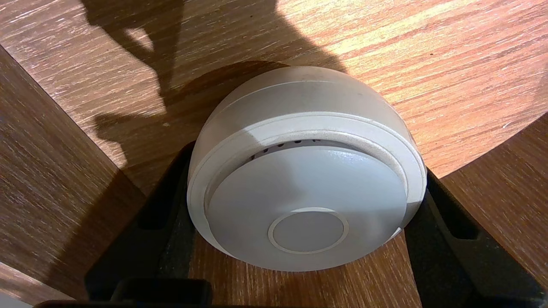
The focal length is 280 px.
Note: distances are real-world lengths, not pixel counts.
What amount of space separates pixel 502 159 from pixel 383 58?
10.8cm

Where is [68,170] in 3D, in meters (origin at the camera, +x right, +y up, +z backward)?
(-0.083, -0.006, -0.112)

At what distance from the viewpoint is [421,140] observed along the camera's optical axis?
0.529ft

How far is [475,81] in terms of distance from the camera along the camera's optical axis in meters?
0.141

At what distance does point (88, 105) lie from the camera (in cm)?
12.0

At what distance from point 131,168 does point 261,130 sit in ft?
0.307

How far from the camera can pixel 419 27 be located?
0.390ft

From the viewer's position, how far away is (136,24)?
10.3 centimetres

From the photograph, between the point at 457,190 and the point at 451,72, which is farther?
the point at 457,190

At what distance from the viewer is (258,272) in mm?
163

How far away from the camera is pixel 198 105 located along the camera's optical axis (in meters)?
0.127

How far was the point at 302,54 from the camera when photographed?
0.392 feet

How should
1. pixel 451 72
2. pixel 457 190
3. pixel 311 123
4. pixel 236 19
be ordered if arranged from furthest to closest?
pixel 457 190 > pixel 451 72 > pixel 236 19 > pixel 311 123

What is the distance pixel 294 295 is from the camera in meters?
0.155

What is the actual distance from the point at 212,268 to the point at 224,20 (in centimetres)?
13.3

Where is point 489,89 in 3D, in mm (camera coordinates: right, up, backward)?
(113, 35, -145)

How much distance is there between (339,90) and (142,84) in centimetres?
8.2

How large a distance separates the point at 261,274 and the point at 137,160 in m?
0.093

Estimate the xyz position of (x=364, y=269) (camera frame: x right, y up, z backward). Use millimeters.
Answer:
(53, -66, -161)

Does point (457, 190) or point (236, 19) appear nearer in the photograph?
point (236, 19)

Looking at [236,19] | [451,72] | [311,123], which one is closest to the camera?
[311,123]

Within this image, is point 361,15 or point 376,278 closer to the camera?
point 361,15

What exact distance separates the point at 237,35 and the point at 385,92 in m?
0.076
